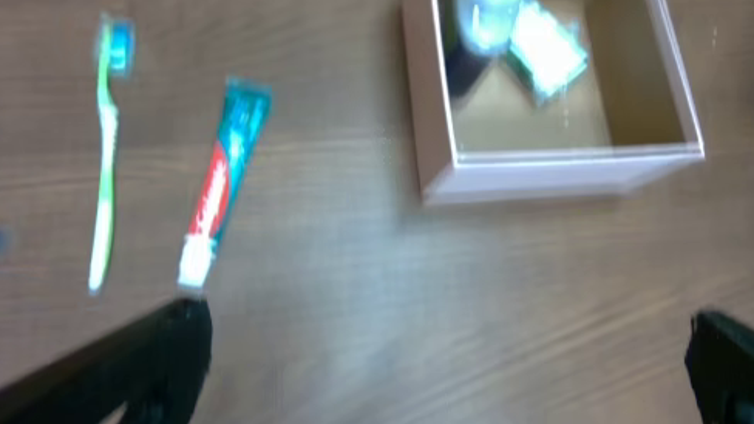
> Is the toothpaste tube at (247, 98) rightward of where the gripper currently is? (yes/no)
no
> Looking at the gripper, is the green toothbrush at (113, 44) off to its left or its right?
left
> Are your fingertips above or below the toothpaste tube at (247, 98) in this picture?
below
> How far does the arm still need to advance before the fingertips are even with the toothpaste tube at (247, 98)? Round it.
29 centimetres
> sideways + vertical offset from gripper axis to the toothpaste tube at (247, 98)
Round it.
left 15 centimetres and down 6 centimetres
